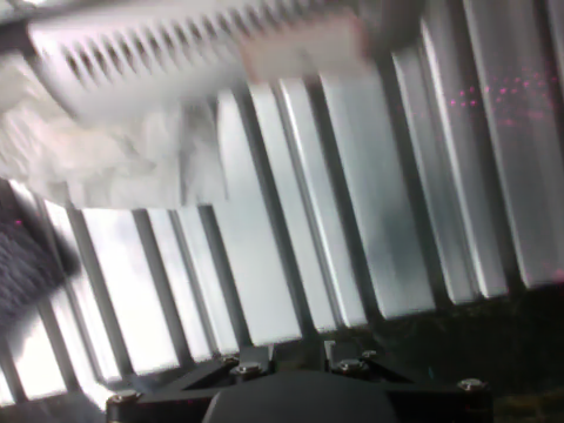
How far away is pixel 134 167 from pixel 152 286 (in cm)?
7.4

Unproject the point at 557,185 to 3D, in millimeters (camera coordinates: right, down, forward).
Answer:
(145, -14, 273)

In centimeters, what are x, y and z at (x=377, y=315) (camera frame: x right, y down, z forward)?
(5.5, 6.0, 30.3)

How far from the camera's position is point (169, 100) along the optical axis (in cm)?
11.2

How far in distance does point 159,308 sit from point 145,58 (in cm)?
24.4

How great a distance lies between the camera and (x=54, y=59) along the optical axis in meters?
0.108

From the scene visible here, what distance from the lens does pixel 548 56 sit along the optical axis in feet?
0.860

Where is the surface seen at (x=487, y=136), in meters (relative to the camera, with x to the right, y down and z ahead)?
(0.108, -0.039, 0.275)

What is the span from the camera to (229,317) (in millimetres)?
321

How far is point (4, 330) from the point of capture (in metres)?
0.315

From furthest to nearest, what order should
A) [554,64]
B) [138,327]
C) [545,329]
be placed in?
[138,327] → [545,329] → [554,64]

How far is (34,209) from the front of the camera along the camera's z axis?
1.086 feet

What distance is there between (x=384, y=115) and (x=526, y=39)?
0.079 meters

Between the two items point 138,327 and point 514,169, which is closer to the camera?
point 514,169

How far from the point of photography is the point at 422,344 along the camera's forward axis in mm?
301

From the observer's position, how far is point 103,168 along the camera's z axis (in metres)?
0.294

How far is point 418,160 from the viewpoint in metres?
0.284

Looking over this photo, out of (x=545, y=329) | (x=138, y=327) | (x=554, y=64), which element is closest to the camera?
(x=554, y=64)

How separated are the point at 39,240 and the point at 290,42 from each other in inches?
11.08

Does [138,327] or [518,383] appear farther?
[138,327]

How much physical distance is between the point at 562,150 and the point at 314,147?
0.425ft

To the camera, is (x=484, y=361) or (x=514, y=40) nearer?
(x=514, y=40)

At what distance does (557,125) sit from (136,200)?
233 millimetres
